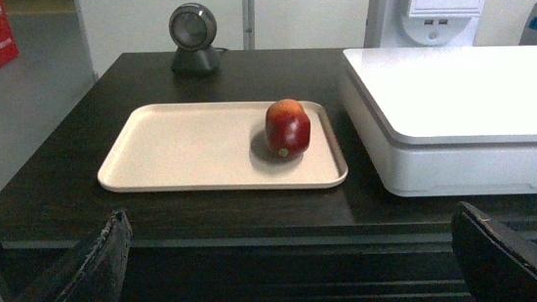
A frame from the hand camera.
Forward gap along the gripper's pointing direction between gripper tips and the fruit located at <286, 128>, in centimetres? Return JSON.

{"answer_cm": 34.4}

